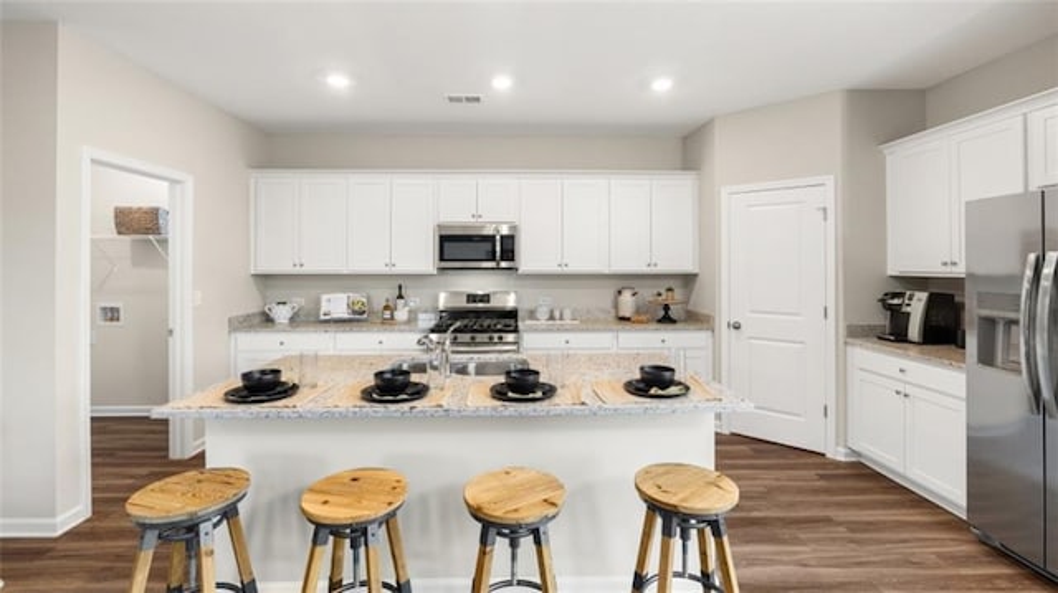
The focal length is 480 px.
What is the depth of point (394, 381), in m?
1.903
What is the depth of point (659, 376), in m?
1.968
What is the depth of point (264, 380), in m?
1.926
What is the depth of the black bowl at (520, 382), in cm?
193.1
